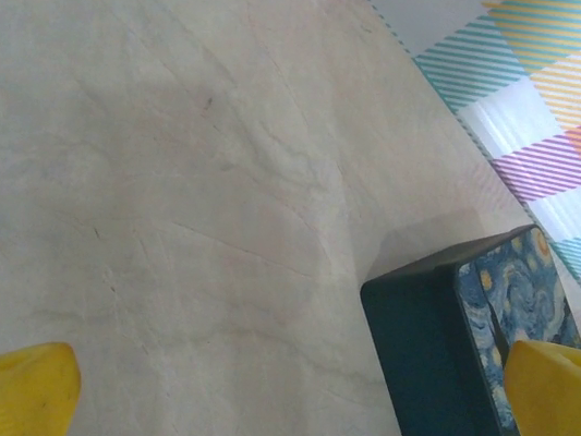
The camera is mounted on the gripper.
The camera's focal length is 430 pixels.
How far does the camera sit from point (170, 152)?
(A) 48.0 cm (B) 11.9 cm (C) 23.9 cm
C
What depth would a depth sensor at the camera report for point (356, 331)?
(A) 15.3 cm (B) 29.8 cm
B
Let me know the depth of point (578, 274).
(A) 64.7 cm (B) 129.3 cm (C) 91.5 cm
A
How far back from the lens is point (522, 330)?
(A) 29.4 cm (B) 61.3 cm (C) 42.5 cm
A
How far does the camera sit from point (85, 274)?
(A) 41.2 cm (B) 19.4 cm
B
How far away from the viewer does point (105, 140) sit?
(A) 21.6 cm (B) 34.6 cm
A
